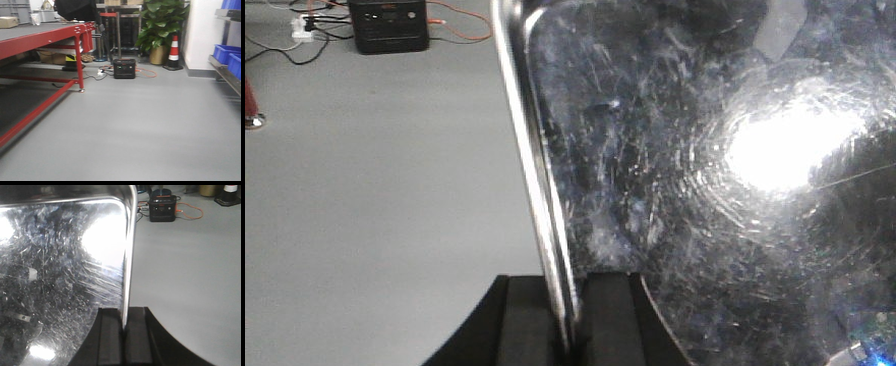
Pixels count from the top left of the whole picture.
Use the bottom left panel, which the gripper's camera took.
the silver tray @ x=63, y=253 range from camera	0.166 m.
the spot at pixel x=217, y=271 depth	1.530 m.
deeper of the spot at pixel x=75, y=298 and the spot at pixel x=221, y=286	The spot at pixel x=221, y=286.
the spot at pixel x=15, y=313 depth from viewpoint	0.190 m.
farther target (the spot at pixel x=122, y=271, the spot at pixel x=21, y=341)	The spot at pixel x=21, y=341.
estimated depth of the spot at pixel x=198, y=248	1.943 m.
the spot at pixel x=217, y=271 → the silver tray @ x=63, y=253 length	1.603 m.
